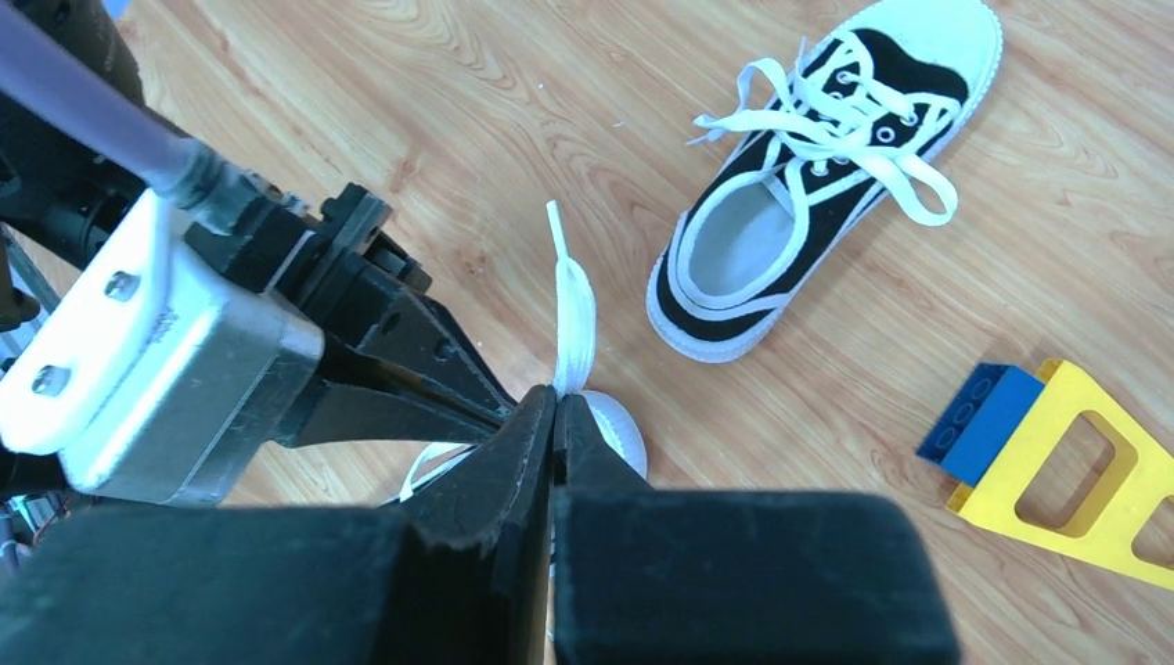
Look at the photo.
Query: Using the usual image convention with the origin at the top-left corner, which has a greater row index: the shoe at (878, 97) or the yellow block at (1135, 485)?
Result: The yellow block
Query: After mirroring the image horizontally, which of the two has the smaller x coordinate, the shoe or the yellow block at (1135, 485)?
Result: The yellow block
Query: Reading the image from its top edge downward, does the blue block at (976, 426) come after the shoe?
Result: Yes
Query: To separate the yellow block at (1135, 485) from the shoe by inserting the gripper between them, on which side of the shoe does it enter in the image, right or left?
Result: Right
